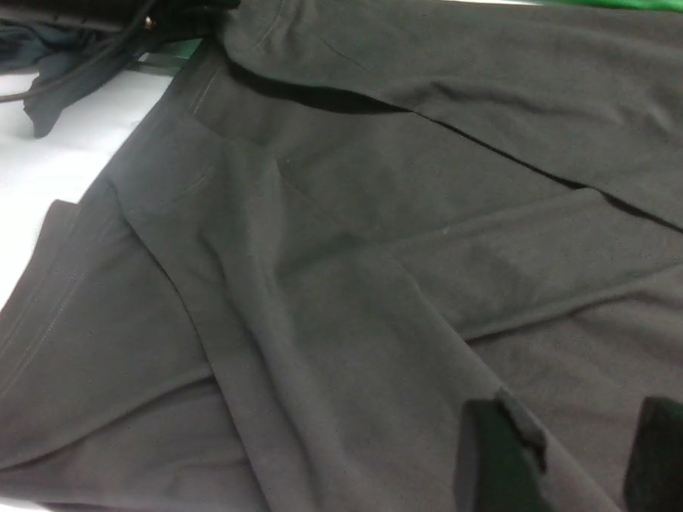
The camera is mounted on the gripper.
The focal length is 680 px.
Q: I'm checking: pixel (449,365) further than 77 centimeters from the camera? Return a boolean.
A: false
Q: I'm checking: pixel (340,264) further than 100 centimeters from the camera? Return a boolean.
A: false
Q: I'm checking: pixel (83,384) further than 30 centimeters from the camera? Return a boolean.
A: true
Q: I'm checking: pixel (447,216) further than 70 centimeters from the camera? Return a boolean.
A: false
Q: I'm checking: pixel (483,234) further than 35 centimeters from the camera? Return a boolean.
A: true
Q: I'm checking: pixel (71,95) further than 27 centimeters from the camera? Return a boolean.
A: true
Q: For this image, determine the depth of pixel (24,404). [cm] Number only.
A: 44.0
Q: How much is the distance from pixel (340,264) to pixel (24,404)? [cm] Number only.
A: 22.6
